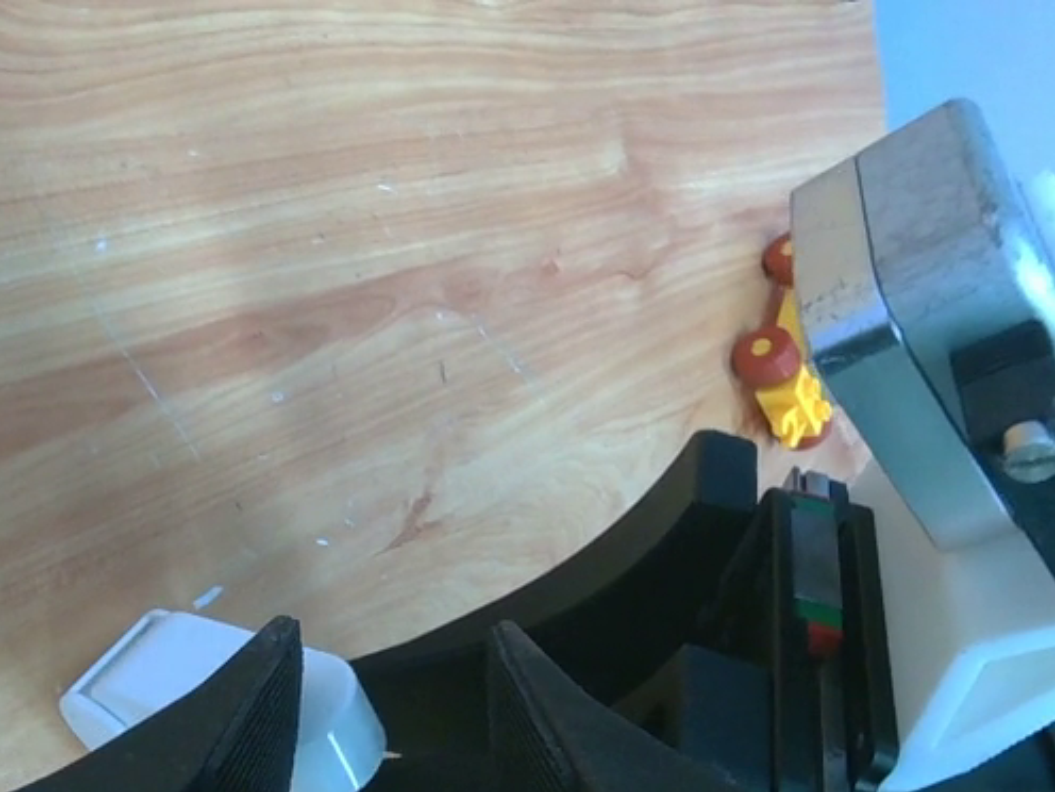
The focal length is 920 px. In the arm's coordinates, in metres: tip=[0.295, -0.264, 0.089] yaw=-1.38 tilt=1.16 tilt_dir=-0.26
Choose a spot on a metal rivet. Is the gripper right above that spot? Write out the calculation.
Metal rivet: at (1032, 446)
Going straight down, the gripper lands at: (160, 623)
Error right in the picture ≈ -0.001 m
Error up in the picture ≈ 0.022 m
Picture right, in the arm's axes = (cos(yaw), sin(yaw)) = (cos(-1.38), sin(-1.38)) = (0.190, -0.982)
Picture up, in the arm's axes = (-sin(yaw), cos(yaw)) = (0.982, 0.190)
Move = error right × picture right + error up × picture up = -0.001 × (0.190, -0.982) + 0.022 × (0.982, 0.190) = (0.021, 0.005) m
Goal = tip + move = (0.295, -0.264) + (0.021, 0.005) = (0.316, -0.259) m
Length of the move = √(0.021² + 0.005²) = 0.022 m
Lined up (within 0.02 m)? 0.022 ≥ 0.02, so no
